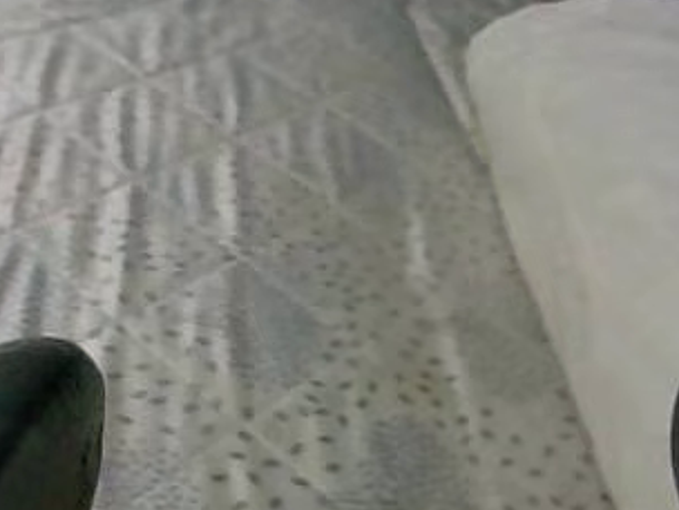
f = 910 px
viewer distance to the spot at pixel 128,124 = 68 centimeters
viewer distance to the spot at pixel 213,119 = 71 centimeters
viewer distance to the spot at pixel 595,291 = 52 centimeters
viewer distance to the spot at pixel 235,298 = 56 centimeters
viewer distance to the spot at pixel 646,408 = 46 centimeters
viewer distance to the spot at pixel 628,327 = 49 centimeters
